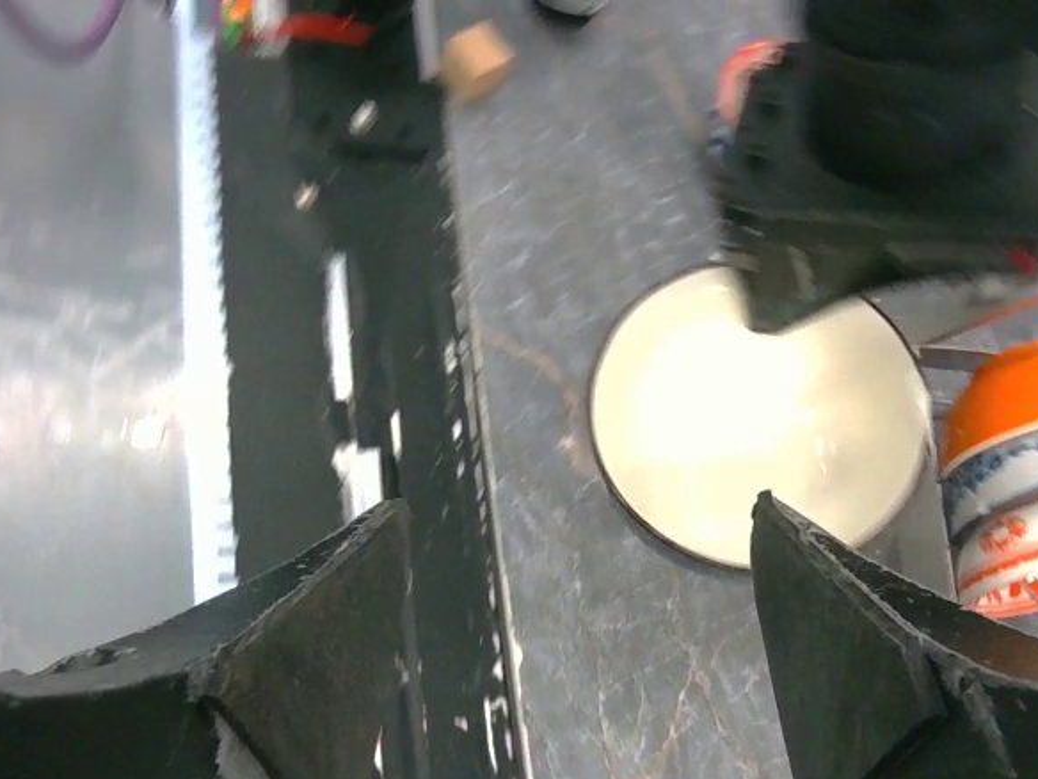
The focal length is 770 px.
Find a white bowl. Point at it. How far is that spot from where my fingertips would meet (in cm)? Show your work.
Where the fingertips would meet: pixel (579, 516), depth ≈ 15.0 cm
White bowl: pixel (734, 413), depth ≈ 28.7 cm
Ahead = object depth − fingertip depth = 28.7 − 15.0 = 13.7 cm
Right of the fingertips ≈ 5.6 cm
Down from the fingertips ≈ -2.3 cm
Distance = √(ahead² + right² + down²) = √(13.7² + 5.6² + (-2.3)²) = 15.0 cm
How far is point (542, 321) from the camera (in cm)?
41.5
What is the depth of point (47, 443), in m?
0.30
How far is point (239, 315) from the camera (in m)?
0.35
